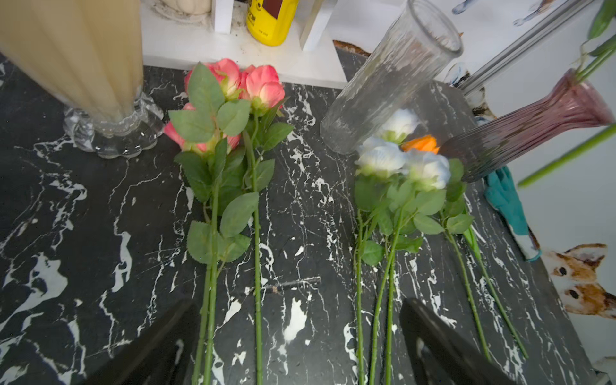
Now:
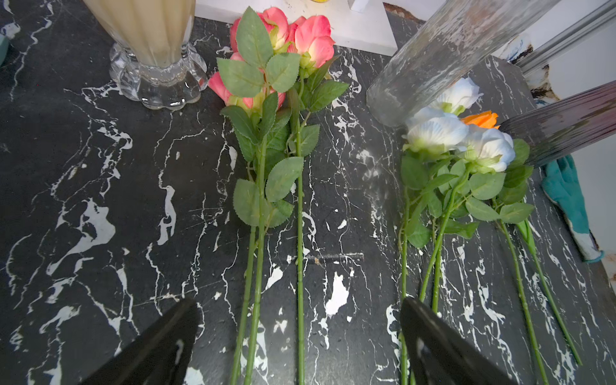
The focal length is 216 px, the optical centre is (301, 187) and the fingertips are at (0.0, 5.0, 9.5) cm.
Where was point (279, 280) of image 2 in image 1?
[237, 313]
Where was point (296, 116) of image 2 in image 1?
[251, 154]
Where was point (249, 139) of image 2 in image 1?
[201, 182]
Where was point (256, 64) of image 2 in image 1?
[207, 112]
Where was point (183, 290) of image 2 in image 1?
[139, 334]
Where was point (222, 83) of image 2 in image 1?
[176, 131]
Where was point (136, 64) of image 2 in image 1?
[88, 120]
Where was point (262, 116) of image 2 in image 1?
[214, 159]
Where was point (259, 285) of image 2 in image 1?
[212, 322]
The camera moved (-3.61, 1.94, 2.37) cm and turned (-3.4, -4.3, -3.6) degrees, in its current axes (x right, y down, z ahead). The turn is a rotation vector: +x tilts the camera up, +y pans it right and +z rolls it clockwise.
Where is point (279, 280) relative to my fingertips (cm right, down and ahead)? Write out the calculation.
Match in image 1: (237, 313)
Lens distortion: small
Corrected for the turn = (237, 313) rotated by (3.4, 4.3, 3.6) degrees = (249, 291)
Parallax in x = 249 - 279 = -30 px
Pixels from centre = 249 - 301 = -52 px
Depth = (focal length × move right - pixels from centre × move ahead) / parallax = (216 × (-3.61) - (-52) × 2.37) / (-30) = (-779.76 - (-123.24)) / (-30) = -656.52 / (-30) = 21.9 cm
Right of the camera ≈ -2.3 cm
Down from the camera ≈ 8.8 cm
From the fingertips = (right, down, depth) - fingertips = (-2.3, 8.8, 21.9) - (0.0, 5.0, 9.5) = (-2.3, 3.8, 12.4) cm
Between the fingers? no
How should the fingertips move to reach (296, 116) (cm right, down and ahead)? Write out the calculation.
Match in image 1: (251, 154)
Lens distortion: small
Corrected for the turn = (251, 154) rotated by (3.4, 4.3, 3.6) degrees = (270, 139)
Parallax in x = 270 - 296 = -26 px
Pixels from centre = 270 - 301 = -31 px
Depth = (focal length × move right - pixels from centre × move ahead) / parallax = (216 × (-3.61) - (-31) × 2.37) / (-26) = (-779.76 - (-73.47)) / (-26) = -706.29 / (-26) = 27.2 cm
Right of the camera ≈ -0.6 cm
Down from the camera ≈ -8.4 cm
From the fingertips = (right, down, depth) - fingertips = (-0.6, -8.4, 27.2) - (0.0, 5.0, 9.5) = (-0.6, -13.4, 17.7) cm
Between the fingers? no
